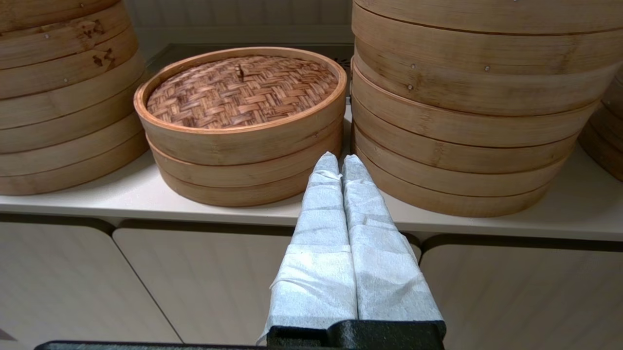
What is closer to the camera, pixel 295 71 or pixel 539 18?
pixel 539 18

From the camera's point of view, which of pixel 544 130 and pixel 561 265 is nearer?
pixel 544 130

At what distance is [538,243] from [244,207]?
34.1 centimetres

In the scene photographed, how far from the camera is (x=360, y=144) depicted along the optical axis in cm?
39.2

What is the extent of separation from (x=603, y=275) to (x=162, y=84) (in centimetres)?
59.7

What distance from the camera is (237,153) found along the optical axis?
12.95 inches

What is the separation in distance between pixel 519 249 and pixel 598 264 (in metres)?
0.092

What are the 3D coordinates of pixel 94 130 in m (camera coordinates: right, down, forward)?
(-0.279, -0.063, 0.403)

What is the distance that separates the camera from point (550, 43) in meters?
0.231

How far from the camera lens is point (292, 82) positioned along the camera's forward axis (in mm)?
401

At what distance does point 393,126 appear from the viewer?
327mm

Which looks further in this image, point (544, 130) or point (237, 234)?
point (237, 234)

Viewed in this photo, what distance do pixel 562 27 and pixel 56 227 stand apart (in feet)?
1.925

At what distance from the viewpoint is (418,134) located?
1.022ft

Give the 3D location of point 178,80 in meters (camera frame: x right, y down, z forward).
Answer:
(-0.180, -0.132, 0.424)

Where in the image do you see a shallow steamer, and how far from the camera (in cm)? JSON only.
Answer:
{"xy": [243, 179], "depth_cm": 35.1}

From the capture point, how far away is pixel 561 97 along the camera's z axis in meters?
0.265

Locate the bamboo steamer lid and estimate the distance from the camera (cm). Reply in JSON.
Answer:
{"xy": [242, 90], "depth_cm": 38.5}

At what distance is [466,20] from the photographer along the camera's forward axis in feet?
0.773
